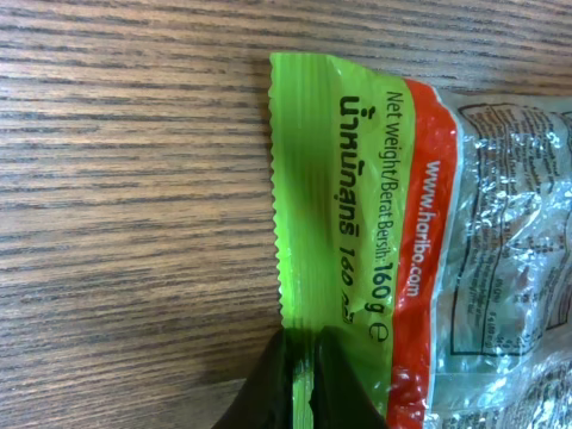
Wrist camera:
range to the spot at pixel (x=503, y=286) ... 8.8 cm.
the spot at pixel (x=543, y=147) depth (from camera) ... 8.3 cm.
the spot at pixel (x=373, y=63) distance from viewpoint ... 8.5 cm.
